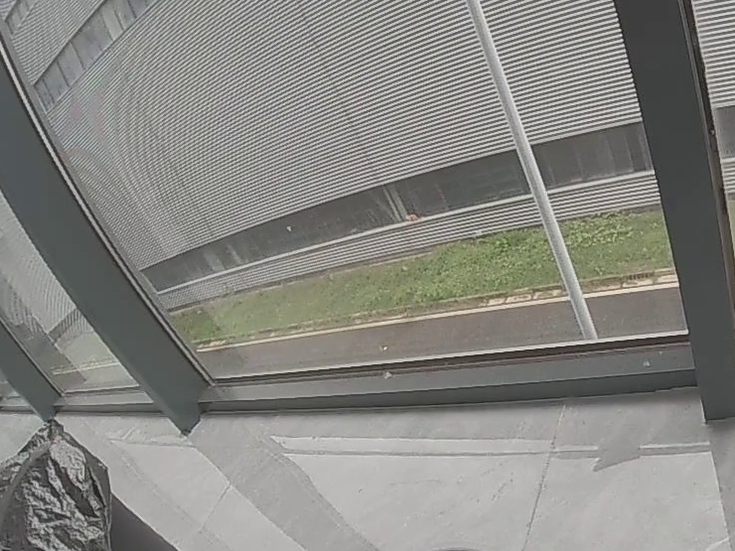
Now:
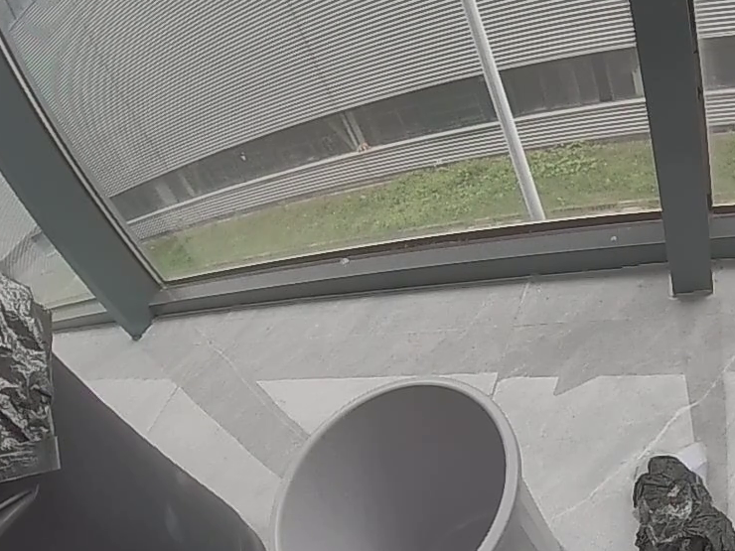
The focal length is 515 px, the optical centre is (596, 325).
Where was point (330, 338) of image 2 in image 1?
[373, 452]
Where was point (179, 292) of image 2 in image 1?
[228, 391]
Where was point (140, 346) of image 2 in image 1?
[189, 442]
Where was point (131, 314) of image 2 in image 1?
[179, 408]
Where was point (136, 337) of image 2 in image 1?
[185, 431]
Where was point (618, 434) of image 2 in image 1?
out of view
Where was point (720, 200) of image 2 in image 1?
out of view
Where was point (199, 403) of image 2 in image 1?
[247, 509]
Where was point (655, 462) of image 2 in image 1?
out of view
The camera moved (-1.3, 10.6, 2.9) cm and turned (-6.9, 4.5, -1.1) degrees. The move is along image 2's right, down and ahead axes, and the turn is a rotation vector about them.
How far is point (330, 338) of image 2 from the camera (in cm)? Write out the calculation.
Match in image 1: (373, 452)
Lens distortion: too large to triangulate
Estimated depth ≈ 92.9 cm
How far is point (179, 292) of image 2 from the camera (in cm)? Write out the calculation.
Match in image 1: (228, 391)
Lens distortion: too large to triangulate
Estimated depth ≈ 114.4 cm
